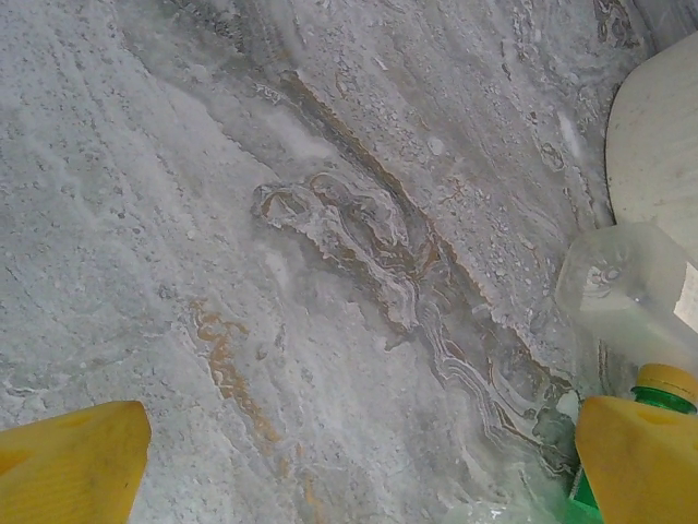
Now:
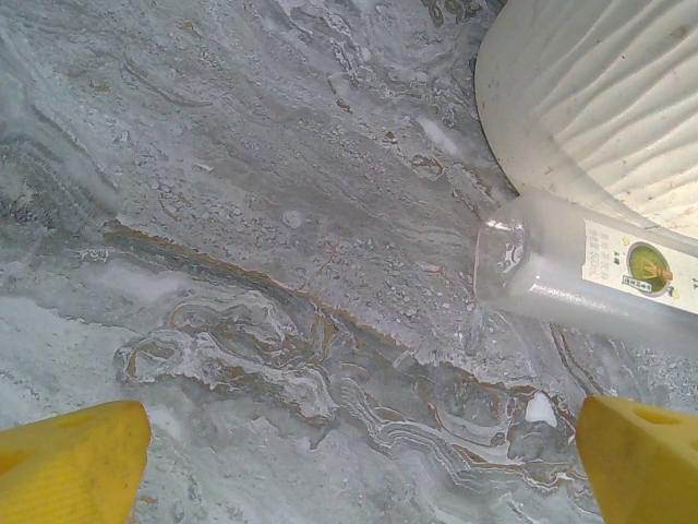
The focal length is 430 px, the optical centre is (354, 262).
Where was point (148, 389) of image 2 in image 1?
[273, 232]
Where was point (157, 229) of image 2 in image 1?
[326, 98]
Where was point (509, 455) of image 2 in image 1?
[534, 432]
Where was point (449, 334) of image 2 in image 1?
[523, 307]
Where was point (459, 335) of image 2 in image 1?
[530, 312]
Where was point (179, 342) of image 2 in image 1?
[311, 204]
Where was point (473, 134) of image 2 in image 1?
[596, 149]
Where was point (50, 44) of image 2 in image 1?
out of view
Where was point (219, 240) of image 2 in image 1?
[372, 134]
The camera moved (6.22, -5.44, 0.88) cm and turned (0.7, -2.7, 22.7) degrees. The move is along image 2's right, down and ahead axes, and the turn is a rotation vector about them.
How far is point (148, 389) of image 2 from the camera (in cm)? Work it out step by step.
Match in image 1: (273, 232)
Lens distortion: small
With the camera's turn undone = (273, 232) rotated by (-0.7, 2.7, -22.7) degrees = (289, 267)
Shift in x = 289 - 148 = 141 px
Pixels from centre = 289 - 354 = -65 px
Depth = (focal length * move right - pixels from centre * move ahead) / shift = (430 * 6.22 - (-65) * 0.88) / 141 = (2674.6 - (-57.2)) / 141 = 2731.8 / 141 = 19.4 cm
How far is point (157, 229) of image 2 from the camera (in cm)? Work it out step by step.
Match in image 1: (326, 98)
Lens distortion: small
With the camera's turn undone = (326, 98) rotated by (-0.7, 2.7, -22.7) degrees = (286, 124)
Shift in x = 286 - 157 = 129 px
Pixels from centre = 286 - 354 = -68 px
Depth = (focal length * move right - pixels from centre * move ahead) / shift = (430 * 6.22 - (-68) * 0.88) / 129 = (2674.6 - (-59.84)) / 129 = 2734.44 / 129 = 21.2 cm
